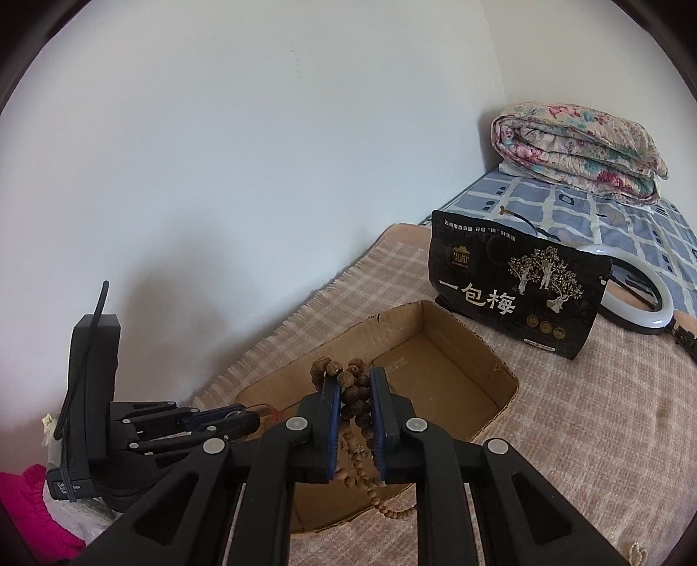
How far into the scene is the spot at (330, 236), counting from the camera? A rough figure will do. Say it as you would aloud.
Forty-eight centimetres.
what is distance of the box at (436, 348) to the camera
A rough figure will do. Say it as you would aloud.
Thirty-two centimetres.
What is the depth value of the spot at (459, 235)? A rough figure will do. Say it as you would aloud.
Thirty-one centimetres.
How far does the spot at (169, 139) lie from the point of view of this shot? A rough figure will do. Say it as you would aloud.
Twenty-three centimetres.
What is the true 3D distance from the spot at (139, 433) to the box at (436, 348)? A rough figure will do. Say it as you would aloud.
Thirty-three centimetres.
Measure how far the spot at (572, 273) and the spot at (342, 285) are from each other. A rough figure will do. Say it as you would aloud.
Thirty-seven centimetres.
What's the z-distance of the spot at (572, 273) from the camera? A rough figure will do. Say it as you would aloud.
Twenty-one centimetres.
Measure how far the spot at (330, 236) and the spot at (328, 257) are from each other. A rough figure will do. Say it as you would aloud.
Four centimetres.
